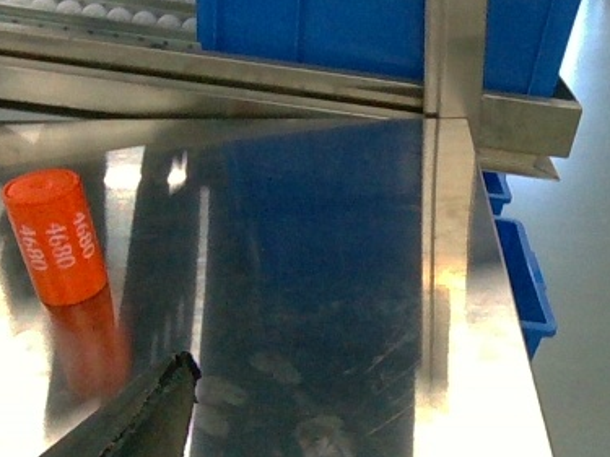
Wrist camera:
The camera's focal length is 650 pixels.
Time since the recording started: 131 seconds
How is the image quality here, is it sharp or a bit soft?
It's a bit soft and grainy, with bright reflections on the metal.
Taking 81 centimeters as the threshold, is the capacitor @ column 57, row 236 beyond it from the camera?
No.
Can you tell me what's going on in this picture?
An orange-red cylinder with white numbers stands on a shiny metal surface, with blue containers and metal rails behind it.
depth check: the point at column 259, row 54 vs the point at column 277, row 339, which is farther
point at column 259, row 54
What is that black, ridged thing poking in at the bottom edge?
Part of the gripper
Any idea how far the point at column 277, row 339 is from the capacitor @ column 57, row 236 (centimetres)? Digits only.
15.7
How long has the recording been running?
131 seconds
